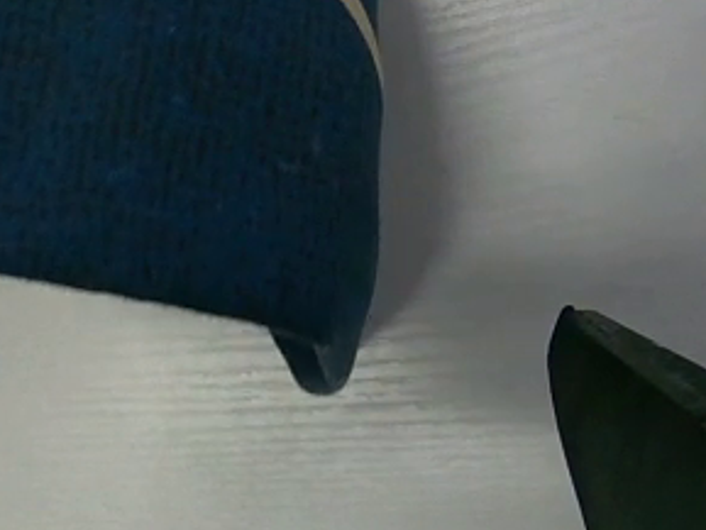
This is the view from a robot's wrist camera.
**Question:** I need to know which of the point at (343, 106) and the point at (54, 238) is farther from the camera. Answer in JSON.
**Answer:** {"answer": "point at (343, 106)"}

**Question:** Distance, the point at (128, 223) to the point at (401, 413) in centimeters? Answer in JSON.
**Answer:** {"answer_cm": 7.9}

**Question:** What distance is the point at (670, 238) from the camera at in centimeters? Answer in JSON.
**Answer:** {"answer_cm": 17.5}

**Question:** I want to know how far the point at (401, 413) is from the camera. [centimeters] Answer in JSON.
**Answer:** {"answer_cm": 19.4}

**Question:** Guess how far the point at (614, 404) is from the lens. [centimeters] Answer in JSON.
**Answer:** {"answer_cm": 12.8}

